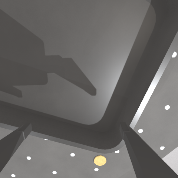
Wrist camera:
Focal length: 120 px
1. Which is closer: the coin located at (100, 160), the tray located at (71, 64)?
The tray.
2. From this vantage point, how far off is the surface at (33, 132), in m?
0.147 metres.
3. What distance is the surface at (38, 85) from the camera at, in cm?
16.5 centimetres.
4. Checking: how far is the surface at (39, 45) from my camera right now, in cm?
14.9 centimetres.
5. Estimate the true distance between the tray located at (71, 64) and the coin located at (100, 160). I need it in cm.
17.0 centimetres.
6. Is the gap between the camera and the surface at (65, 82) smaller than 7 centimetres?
No.
